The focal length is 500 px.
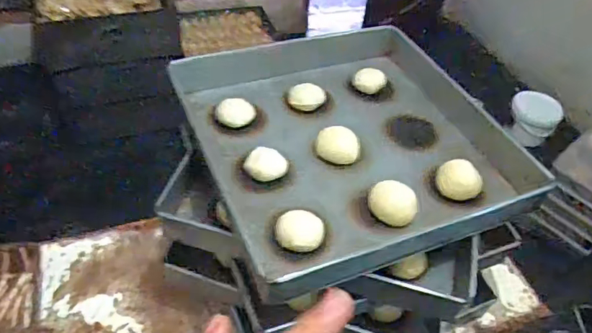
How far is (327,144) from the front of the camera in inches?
28.53

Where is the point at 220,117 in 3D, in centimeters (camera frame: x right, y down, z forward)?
(-11.5, -7.3, 76.1)

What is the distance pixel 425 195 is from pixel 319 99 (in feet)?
0.76

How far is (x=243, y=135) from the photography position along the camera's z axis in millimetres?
772

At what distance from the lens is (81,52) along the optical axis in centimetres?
205.5

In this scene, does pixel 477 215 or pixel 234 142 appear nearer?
pixel 477 215

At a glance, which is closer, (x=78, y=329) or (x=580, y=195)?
(x=78, y=329)

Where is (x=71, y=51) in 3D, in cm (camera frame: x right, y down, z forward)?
(-91.1, -46.6, 204.9)

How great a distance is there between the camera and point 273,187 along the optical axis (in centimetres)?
71.7

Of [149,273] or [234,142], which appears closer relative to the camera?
[234,142]

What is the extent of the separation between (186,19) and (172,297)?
205.6cm

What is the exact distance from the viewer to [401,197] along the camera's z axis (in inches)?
25.64

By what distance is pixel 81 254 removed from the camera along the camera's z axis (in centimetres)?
88.2

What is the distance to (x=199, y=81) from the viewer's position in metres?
0.77

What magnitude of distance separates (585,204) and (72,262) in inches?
70.63

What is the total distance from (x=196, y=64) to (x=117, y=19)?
1.53m

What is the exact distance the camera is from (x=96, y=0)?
6.708 feet

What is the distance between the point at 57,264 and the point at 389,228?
574 mm

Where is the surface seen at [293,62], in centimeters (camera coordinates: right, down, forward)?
(-0.4, -17.3, 83.7)

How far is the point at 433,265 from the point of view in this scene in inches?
26.72

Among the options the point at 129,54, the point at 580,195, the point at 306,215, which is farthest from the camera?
the point at 129,54

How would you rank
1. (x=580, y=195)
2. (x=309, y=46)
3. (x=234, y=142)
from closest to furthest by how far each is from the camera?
(x=234, y=142)
(x=309, y=46)
(x=580, y=195)

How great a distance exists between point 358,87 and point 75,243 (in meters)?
0.57
